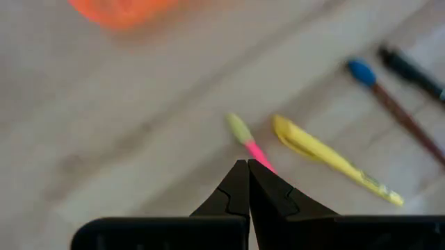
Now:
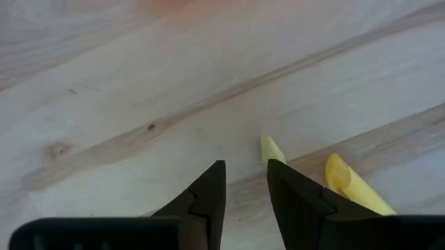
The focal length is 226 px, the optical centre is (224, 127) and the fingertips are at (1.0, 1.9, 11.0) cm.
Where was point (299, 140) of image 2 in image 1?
[252, 109]
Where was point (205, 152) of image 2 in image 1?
[190, 138]
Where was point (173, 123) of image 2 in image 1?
[160, 120]
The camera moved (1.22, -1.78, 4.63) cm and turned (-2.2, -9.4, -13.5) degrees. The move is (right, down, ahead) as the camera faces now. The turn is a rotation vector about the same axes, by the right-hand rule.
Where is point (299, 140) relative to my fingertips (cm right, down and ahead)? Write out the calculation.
Match in image 1: (252, 109)
Lens distortion: small
With the camera's turn undone = (252, 109) rotated by (2.2, 9.4, 13.5) degrees = (295, 111)
Disparity in y = 111 - 140 = -29 px
Pixels from centre = 111 - 127 = -16 px
Depth = (focal length * move down - pixels from centre * move ahead) / disparity = (226 * (-1.78) - (-16) * 4.63) / (-29) = (-402.28 - (-74.08)) / (-29) = -328.2 / (-29) = 11.3 cm
Right of the camera = (x - centre x) * depth / focal length = (299 - 224) * 11.3 / 226 = 3.8 cm
Down from the camera = (y - centre y) * depth / focal length = (140 - 127) * 11.3 / 226 = 0.7 cm
From the fingertips = (right, down, depth) - fingertips = (3.8, 0.7, 11.3) - (1.0, 1.9, 11.0) = (2.8, -1.2, 0.3) cm
Would the fingertips close on that exact spot? maybe
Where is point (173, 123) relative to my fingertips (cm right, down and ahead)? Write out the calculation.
Match in image 1: (160, 120)
Lens distortion: small
With the camera's turn undone = (160, 120) rotated by (2.2, 9.4, 13.5) degrees = (202, 102)
Disparity in x = 202 - 173 = 29 px
Pixels from centre = 202 - 224 = -22 px
Depth = (focal length * move right - pixels from centre * move ahead) / disparity = (226 * 1.22 - (-22) * 4.63) / 29 = (275.72 - (-101.86)) / 29 = 377.58 / 29 = 13.0 cm
Right of the camera = (x - centre x) * depth / focal length = (173 - 224) * 13.0 / 226 = -2.9 cm
Down from the camera = (y - centre y) * depth / focal length = (123 - 127) * 13.0 / 226 = -0.2 cm
From the fingertips = (right, down, depth) - fingertips = (-2.9, -0.2, 13.0) - (1.0, 1.9, 11.0) = (-3.9, -2.1, 2.0) cm
Would the fingertips close on that exact spot? no
